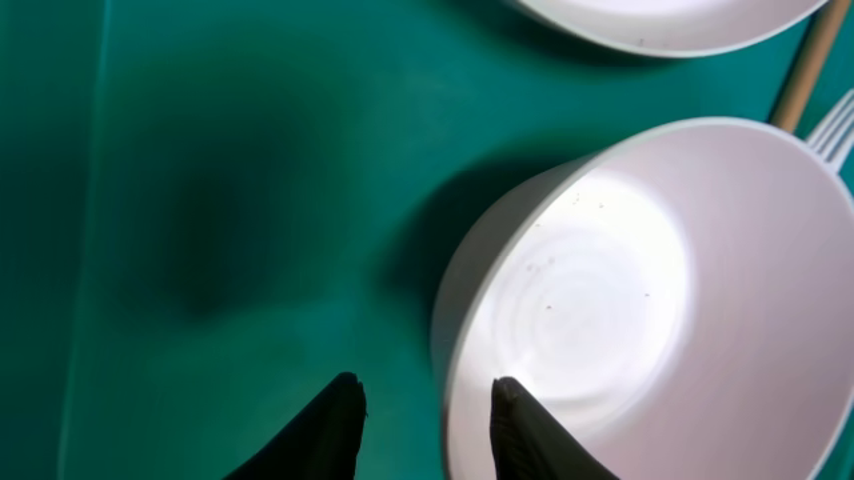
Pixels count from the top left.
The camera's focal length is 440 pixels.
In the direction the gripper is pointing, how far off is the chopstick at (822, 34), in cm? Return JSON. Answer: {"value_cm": 9}
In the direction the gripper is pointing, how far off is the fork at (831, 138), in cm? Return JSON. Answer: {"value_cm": 8}
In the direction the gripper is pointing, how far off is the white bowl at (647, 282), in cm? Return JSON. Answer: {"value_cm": 5}
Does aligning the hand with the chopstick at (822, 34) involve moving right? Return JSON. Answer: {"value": true}
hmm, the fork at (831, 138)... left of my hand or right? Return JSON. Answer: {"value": "right"}
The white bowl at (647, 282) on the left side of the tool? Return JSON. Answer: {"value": false}
